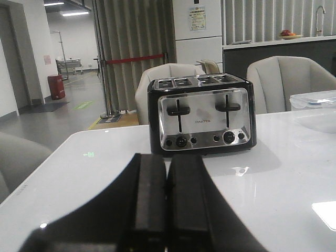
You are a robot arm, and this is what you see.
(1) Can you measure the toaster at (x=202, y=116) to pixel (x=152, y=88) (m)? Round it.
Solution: 0.14 metres
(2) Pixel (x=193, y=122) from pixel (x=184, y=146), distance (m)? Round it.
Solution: 0.06 metres
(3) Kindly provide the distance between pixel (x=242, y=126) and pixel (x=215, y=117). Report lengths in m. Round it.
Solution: 0.07 metres
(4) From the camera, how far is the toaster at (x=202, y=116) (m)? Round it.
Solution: 0.59 metres
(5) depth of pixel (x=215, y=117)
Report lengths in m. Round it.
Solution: 0.60 metres
